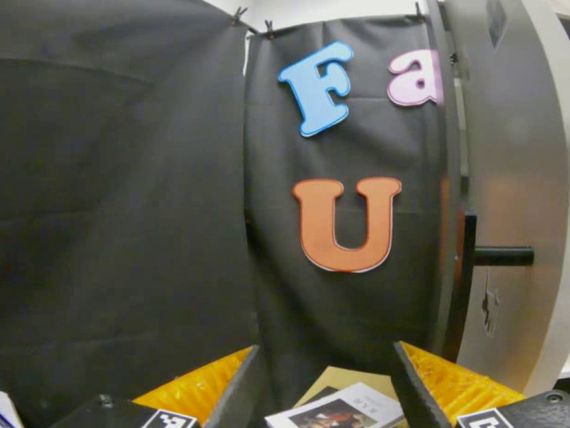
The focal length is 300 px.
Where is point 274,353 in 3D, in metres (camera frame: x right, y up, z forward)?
(-0.052, -0.535, 0.905)

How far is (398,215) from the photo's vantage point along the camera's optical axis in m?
0.735

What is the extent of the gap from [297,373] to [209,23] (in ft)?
4.358

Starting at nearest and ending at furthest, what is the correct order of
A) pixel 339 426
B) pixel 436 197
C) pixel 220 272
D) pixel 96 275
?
pixel 339 426 < pixel 96 275 < pixel 436 197 < pixel 220 272

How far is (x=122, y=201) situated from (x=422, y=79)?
849 millimetres

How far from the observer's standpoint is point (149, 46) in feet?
1.907

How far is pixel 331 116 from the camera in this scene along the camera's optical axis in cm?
79.8

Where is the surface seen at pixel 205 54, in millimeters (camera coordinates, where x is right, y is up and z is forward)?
(-255, 527, 732)

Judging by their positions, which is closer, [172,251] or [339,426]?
[339,426]

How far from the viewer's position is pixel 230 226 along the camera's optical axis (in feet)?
2.738

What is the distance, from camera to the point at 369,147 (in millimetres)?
761

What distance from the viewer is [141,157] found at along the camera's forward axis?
63.1 cm

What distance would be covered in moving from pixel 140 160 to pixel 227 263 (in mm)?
399

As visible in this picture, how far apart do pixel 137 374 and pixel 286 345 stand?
0.501 m

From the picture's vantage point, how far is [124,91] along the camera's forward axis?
0.566 m

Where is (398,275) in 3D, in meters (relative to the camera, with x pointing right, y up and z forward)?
(0.304, -0.192, 0.740)

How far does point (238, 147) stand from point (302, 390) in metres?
0.954

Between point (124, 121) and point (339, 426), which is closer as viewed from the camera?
point (339, 426)

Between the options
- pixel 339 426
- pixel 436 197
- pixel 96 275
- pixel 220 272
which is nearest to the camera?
pixel 339 426

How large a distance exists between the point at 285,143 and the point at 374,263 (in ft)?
1.549

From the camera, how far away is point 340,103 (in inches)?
31.08

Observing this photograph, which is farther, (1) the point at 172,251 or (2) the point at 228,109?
(2) the point at 228,109

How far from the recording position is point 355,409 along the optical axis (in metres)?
0.488
